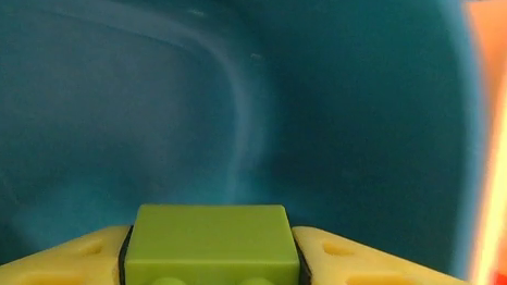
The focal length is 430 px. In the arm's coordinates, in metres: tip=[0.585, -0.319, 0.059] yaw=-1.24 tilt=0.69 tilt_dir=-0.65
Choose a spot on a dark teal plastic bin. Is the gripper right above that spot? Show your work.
Dark teal plastic bin: at (120, 19)
Spot straight below the gripper: (211, 248)
Error right in the image ≈ -0.008 m
Error up in the image ≈ 0.051 m
Image right, in the arm's axes = (cos(yaw), sin(yaw)) = (cos(-1.24), sin(-1.24)) = (0.325, -0.946)
Image up, in the arm's axes = (-sin(yaw), cos(yaw)) = (0.946, 0.325)
Move = error right × image right + error up × image up = -0.008 × (0.325, -0.946) + 0.051 × (0.946, 0.325) = (0.046, 0.024) m
Goal = tip + move = (0.585, -0.319) + (0.046, 0.024) = (0.631, -0.295) m
Length of the move = √(0.046² + 0.024²) = 0.052 m
Lined up (within 0.02 m)? 0.052 ≥ 0.02, so no
